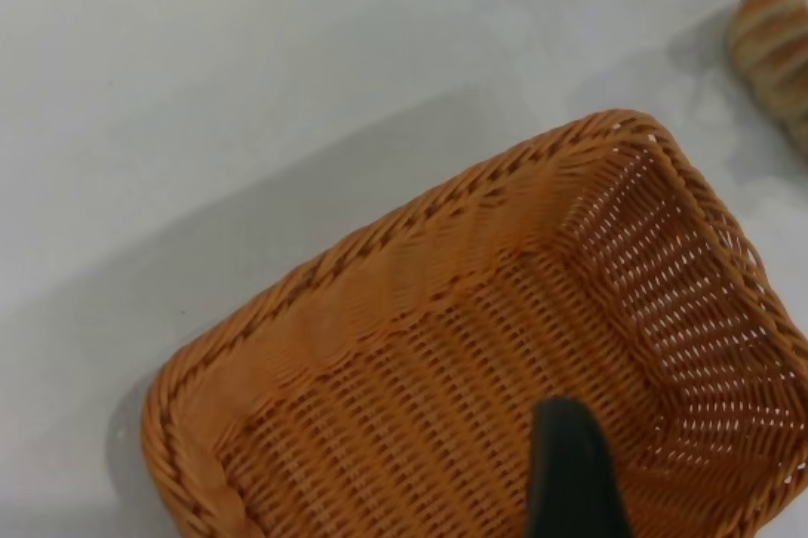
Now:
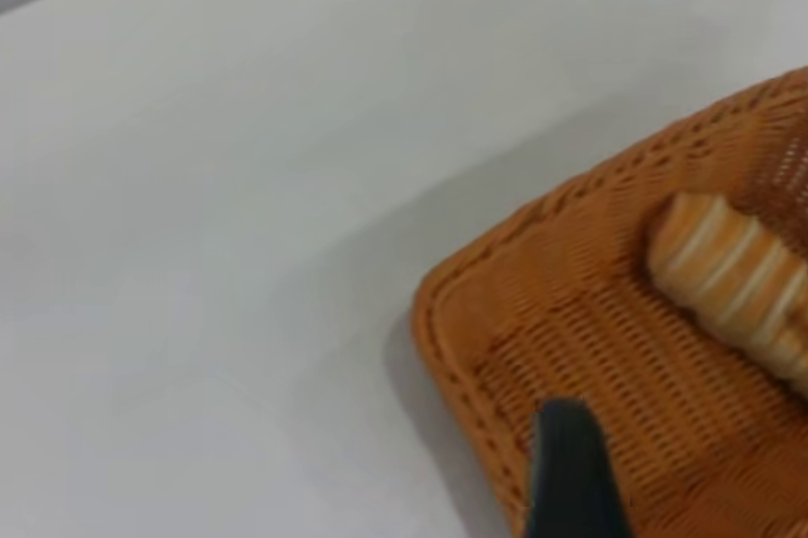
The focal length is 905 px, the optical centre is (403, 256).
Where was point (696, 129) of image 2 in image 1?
[492, 177]
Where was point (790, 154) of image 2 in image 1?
[581, 200]
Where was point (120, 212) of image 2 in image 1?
out of view
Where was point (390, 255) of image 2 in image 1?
[116, 307]
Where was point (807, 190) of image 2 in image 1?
[594, 238]
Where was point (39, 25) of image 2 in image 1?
out of view
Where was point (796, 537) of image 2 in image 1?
out of view
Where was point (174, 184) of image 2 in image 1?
out of view
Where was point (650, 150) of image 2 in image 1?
[443, 199]
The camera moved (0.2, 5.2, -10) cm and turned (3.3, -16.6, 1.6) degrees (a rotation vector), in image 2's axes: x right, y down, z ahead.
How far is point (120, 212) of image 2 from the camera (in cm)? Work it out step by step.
Same point in image 1: out of view, so can't triangulate
Depth by eye ≈ 54.3 cm
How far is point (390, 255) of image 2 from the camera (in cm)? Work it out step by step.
Same point in image 1: (116, 307)
Lens distortion: small
Corrected for the turn = (116, 307) rotated by (-3.3, 16.6, -1.6) degrees = (389, 360)
Disparity in y = 360 − 255 = 105 px
Pixels from centre = 360 − 256 = 104 px
Depth = (focal length × move down − pixels from centre × move ahead) ÷ disparity = (905 × 5.2 − 104 × (-10)) ÷ 105 = (4706 − (-1040)) ÷ 105 = 5746 ÷ 105 = 54.7 cm
